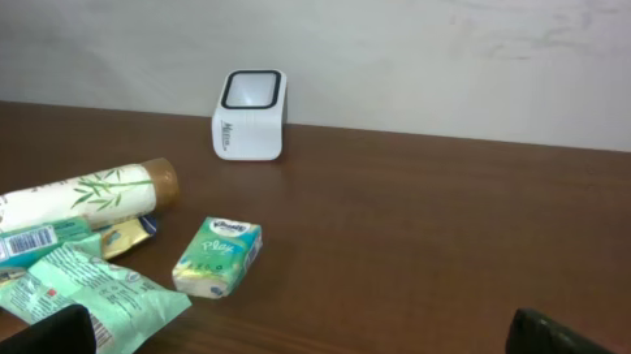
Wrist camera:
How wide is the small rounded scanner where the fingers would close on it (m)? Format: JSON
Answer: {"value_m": 0.092}
